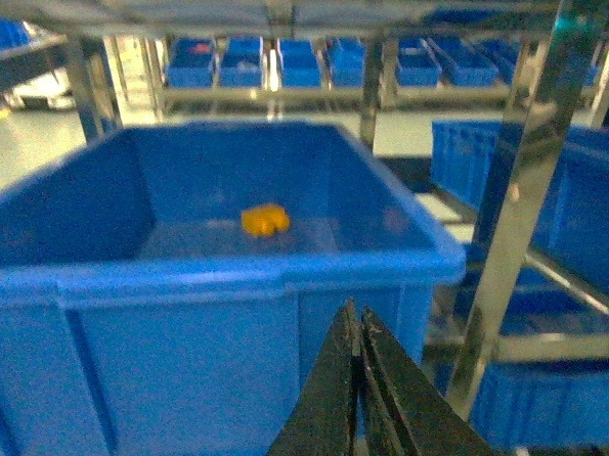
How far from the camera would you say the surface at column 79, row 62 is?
94.5 cm
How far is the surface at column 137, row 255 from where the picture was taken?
62.4 cm
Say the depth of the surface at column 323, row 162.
70.1 cm
